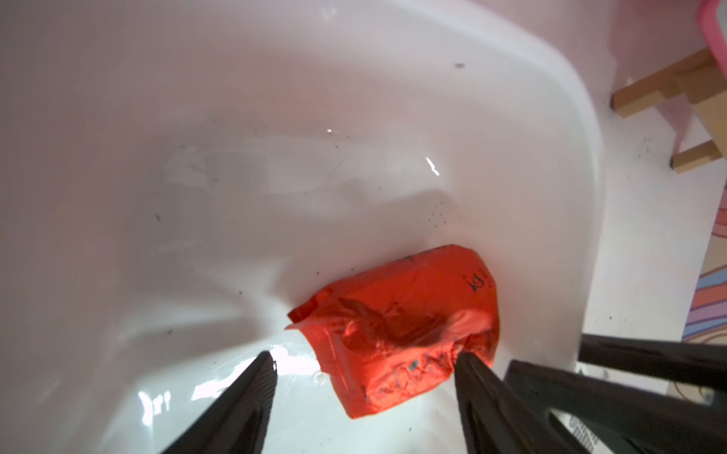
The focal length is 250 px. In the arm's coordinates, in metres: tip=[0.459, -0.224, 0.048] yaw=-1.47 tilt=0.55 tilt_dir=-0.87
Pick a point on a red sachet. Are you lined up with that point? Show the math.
Red sachet: at (390, 324)
Going straight down, the gripper lands at: (364, 367)
Offset right in the picture ≈ 0.010 m
Offset up in the picture ≈ 0.016 m
Picture right, in the arm's axes = (cos(yaw), sin(yaw)) = (cos(-1.47), sin(-1.47)) = (0.101, -0.995)
Picture up, in the arm's axes = (-sin(yaw), cos(yaw)) = (0.995, 0.101)
Move = offset right * picture right + offset up * picture up = 0.010 * (0.101, -0.995) + 0.016 * (0.995, 0.101) = (0.017, -0.008) m
New position = tip + move = (0.459, -0.224) + (0.017, -0.008) = (0.476, -0.232) m
Distance to move = sqrt(0.017^2 + (-0.008)^2) = 0.019 m
Lined up (within 0.02 m)? 0.019 < 0.02, so yes
